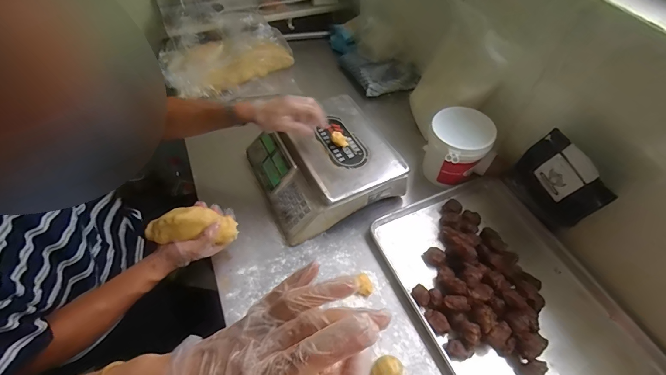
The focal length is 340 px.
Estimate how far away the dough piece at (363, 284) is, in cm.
76.8
